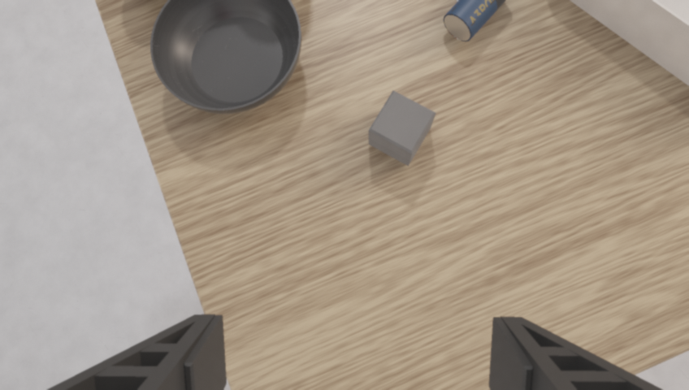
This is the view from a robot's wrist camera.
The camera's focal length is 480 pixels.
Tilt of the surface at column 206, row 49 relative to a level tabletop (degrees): 0
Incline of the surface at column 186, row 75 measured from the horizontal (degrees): 41
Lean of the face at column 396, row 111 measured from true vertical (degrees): 90
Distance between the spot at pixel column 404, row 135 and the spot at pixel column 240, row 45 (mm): 149
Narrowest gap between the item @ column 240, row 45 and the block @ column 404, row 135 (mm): 67
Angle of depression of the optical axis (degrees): 78
